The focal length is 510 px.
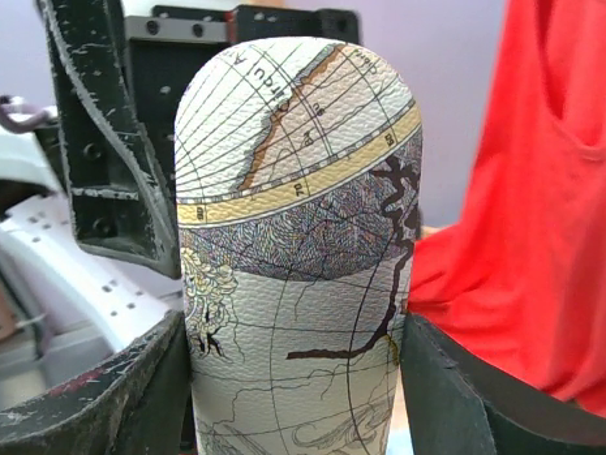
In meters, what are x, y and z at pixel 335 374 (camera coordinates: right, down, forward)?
(0.008, 0.037, 0.127)

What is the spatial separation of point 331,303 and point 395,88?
5.2 centimetres

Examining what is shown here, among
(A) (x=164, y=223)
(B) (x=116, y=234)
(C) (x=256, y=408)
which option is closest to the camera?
(C) (x=256, y=408)

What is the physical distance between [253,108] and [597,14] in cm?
37.5

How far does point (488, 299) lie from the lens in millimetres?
534

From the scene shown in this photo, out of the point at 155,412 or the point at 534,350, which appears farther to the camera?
the point at 534,350

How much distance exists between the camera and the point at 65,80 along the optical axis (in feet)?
0.64

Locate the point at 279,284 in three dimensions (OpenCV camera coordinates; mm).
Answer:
(-5, 14, 119)

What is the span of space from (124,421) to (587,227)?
31.6 centimetres

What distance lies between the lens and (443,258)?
59.0cm

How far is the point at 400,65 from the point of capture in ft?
2.46

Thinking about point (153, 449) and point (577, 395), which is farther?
point (577, 395)

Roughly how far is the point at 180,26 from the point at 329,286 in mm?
158

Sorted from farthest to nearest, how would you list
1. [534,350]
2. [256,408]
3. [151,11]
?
[534,350] > [151,11] > [256,408]

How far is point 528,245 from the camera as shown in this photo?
480mm

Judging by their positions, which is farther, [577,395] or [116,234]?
[577,395]

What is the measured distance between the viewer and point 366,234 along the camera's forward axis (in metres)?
0.12

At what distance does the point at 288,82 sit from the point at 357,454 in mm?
98

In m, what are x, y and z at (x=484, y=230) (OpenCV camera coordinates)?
(0.195, 0.003, 0.544)

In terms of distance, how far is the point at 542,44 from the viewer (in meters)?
0.45

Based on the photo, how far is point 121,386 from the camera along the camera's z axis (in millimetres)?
90

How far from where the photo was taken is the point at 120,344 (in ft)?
1.60

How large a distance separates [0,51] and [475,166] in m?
0.58
